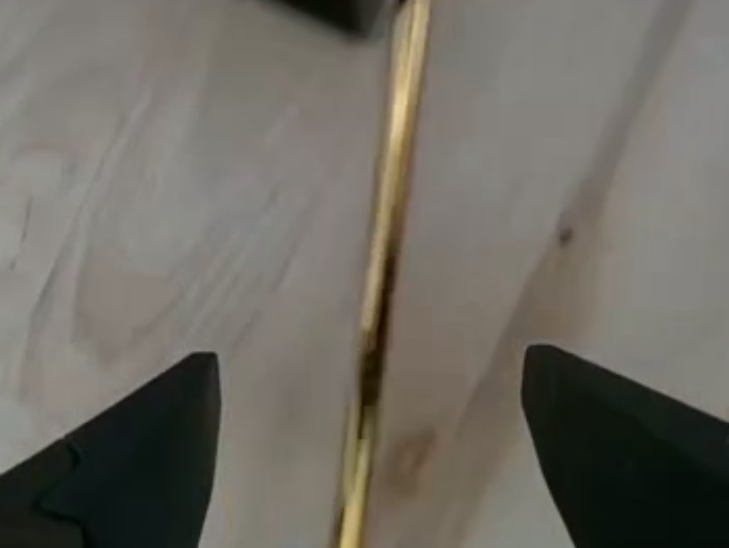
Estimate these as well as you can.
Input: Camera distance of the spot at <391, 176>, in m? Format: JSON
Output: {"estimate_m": 0.142}
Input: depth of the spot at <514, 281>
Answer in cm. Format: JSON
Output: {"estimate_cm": 14.1}
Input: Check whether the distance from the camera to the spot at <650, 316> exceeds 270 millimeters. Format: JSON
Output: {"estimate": false}
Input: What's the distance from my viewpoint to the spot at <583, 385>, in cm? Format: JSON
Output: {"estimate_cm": 9.1}
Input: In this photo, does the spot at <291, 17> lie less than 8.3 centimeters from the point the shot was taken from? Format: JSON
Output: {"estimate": false}
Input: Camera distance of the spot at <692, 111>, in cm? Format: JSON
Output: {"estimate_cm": 14.0}
